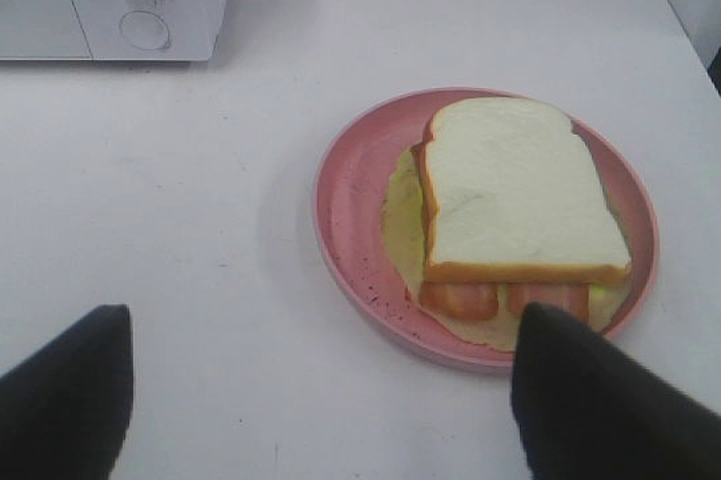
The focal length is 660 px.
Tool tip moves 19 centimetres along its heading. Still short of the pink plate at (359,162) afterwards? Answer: yep
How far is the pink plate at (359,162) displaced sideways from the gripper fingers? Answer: 3 centimetres right
